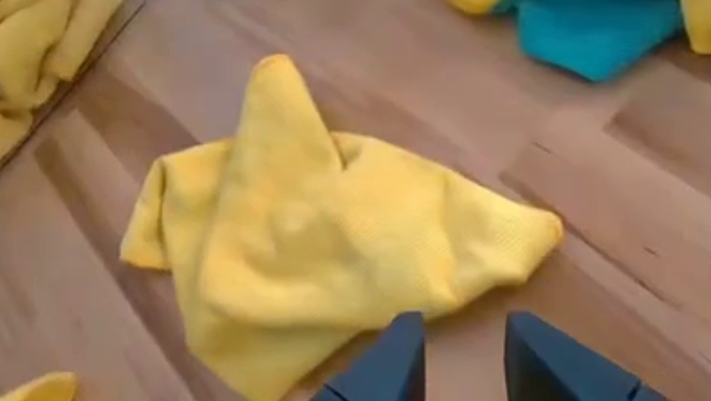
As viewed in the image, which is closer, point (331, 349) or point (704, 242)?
point (704, 242)

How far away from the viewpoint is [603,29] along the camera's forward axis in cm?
26.3

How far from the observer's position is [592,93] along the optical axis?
267 millimetres

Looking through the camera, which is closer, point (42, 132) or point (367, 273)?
point (367, 273)

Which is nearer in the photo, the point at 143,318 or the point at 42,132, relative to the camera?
the point at 143,318

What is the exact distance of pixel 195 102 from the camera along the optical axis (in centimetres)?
37.5

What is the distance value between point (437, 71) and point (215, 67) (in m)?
0.15

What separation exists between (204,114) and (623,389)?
0.33 metres

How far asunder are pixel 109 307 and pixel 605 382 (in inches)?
12.42

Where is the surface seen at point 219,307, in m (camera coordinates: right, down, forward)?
(-0.059, 0.047, 0.260)

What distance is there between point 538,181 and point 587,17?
0.267 ft

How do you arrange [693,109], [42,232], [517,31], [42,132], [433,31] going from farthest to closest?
[42,132] > [42,232] > [433,31] > [517,31] > [693,109]

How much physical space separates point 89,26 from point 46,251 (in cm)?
15.6

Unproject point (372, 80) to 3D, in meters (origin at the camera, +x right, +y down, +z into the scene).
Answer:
(0.010, -0.065, 0.324)

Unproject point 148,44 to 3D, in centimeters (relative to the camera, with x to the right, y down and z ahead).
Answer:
(-13.8, -10.5, 41.7)

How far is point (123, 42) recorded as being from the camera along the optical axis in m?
0.43

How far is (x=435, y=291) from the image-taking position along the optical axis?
0.764 ft

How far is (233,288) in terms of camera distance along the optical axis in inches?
10.40

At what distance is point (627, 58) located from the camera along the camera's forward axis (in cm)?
25.7

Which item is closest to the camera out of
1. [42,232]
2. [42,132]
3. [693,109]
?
[693,109]

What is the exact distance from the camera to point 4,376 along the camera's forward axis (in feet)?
1.14

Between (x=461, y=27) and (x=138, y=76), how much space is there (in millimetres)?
220

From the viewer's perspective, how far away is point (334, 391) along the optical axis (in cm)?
7.2
